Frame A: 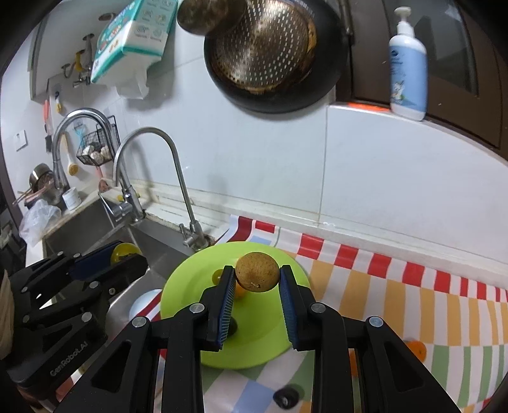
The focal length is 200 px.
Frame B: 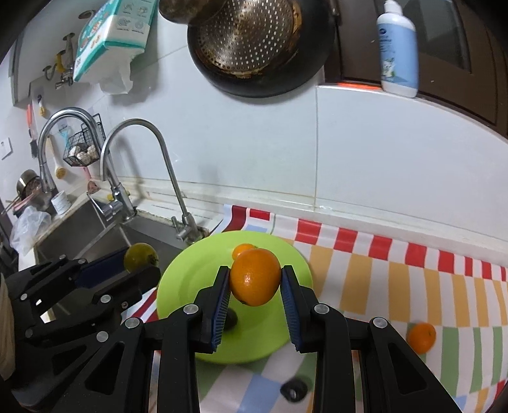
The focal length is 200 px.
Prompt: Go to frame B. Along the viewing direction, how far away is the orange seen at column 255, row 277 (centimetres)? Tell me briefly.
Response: Its depth is about 10.2 cm.

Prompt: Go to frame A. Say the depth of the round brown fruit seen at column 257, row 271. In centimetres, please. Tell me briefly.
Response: The round brown fruit seen at column 257, row 271 sits about 10.8 cm away.

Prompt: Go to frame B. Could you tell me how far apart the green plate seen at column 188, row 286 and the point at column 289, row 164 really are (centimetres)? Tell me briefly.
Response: roughly 25.0 cm

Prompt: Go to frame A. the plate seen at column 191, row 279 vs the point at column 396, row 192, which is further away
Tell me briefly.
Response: The plate seen at column 191, row 279 sits farther back.

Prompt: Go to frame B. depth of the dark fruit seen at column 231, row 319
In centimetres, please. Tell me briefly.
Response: The depth is 20.7 cm.

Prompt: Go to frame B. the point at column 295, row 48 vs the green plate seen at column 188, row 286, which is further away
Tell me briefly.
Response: The green plate seen at column 188, row 286 is further.

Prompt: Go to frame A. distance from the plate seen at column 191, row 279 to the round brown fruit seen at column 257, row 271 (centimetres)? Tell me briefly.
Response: Best guess: 22.3 cm.

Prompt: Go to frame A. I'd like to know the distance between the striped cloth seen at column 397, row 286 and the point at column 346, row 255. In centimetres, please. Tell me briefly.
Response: The distance is about 11.1 cm.

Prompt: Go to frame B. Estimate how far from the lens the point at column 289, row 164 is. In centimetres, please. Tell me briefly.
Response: It's roughly 32.0 cm from the lens.

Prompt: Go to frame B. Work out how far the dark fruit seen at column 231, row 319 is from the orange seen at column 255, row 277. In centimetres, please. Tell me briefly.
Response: Looks like 14.3 cm.

